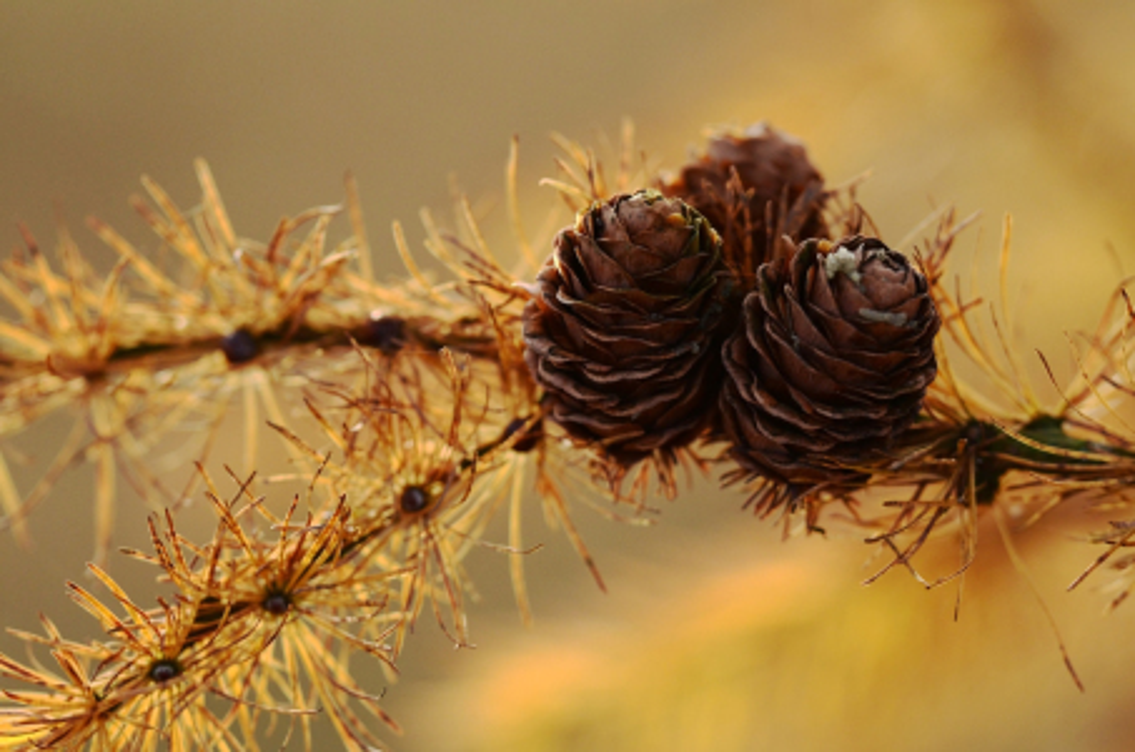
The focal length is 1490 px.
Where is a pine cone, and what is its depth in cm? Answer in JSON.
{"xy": [630, 324], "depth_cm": 15.3}
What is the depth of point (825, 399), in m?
0.151
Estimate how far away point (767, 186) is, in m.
0.178
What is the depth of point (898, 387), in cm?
15.0
